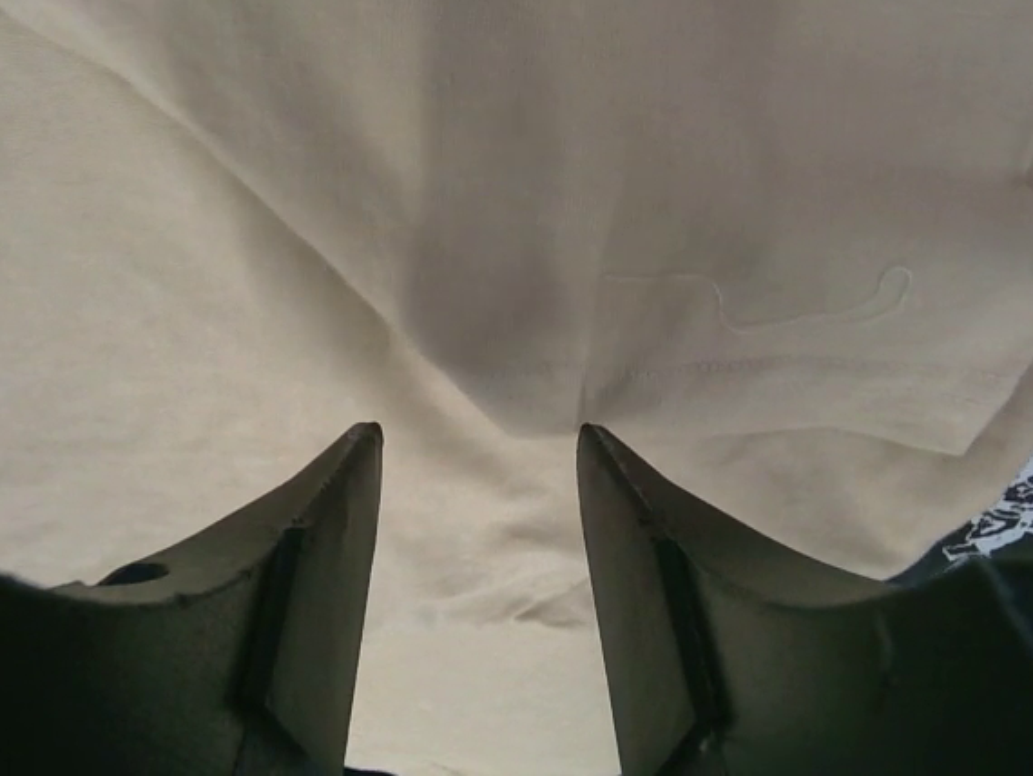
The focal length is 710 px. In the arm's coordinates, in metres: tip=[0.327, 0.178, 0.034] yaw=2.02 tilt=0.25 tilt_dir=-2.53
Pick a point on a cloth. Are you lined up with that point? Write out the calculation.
Cloth: pixel (693, 178)
Spot straight below the gripper: (482, 371)
Error right in the image ≈ 0.041 m
Error up in the image ≈ 0.049 m
Image right, in the arm's axes = (cos(yaw), sin(yaw)) = (cos(2.02), sin(2.02)) = (-0.434, 0.901)
Image up, in the arm's axes = (-sin(yaw), cos(yaw)) = (-0.901, -0.434)
Move = error right · image right + error up · image up = 0.041 · (-0.434, 0.901) + 0.049 · (-0.901, -0.434) = (-0.062, 0.016) m
Goal = tip + move = (0.327, 0.178) + (-0.062, 0.016) = (0.265, 0.194) m
Distance to move = √((-0.062)² + 0.016²) = 0.064 m
Lined up (within 0.02 m)? 0.064 ≥ 0.02, so no
